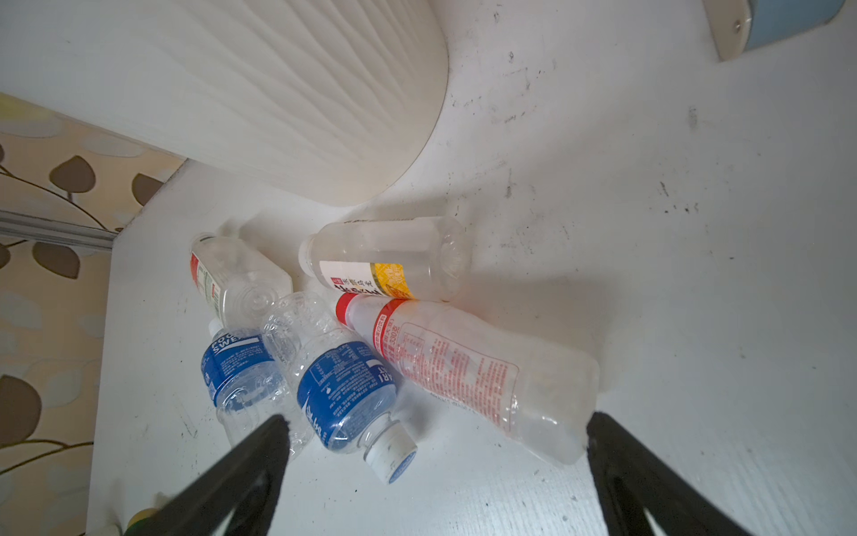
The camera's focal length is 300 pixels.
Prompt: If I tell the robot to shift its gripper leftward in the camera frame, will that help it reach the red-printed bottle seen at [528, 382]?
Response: No

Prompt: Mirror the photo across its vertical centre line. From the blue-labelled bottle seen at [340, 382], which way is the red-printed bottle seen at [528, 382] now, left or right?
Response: Left

